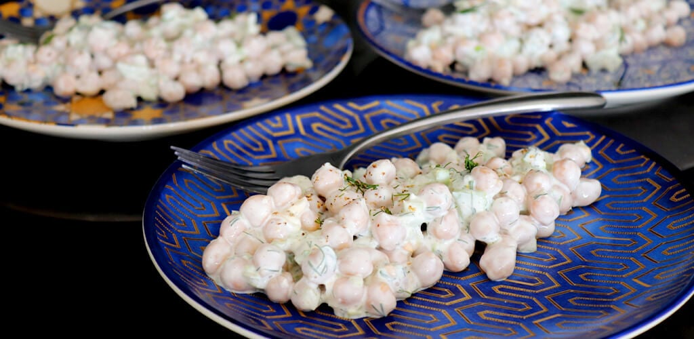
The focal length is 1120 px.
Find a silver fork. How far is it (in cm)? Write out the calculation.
Location: (344, 154)
Opposite edges: (188, 168), (601, 95)
Span in pixels = √((601 - 188)² + (168 - 95)²) = 419 px
Real span ≈ 17.9 cm
Distance from the camera = focal length · real span / span in pixels = 1120 · 17.9 / 419 = 47.8 cm
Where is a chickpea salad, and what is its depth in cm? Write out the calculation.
Location: (396, 223)
Opposite edges: (205, 270), (599, 181)
Span in pixels = √((599 - 205)² + (270 - 181)²) = 404 px
Real span ≈ 14.9 cm
Distance from the camera = focal length · real span / span in pixels = 1120 · 14.9 / 404 = 41.3 cm
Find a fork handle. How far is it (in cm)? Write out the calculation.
Location: (484, 112)
Opposite edges: (349, 146), (599, 93)
Span in pixels = √((599 - 349)² + (146 - 93)²) = 256 px
Real span ≈ 11.0 cm
Distance from the camera = focal length · real span / span in pixels = 1120 · 11.0 / 256 = 48.1 cm
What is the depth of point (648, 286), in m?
0.40
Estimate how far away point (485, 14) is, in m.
0.60
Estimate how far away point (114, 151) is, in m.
0.52
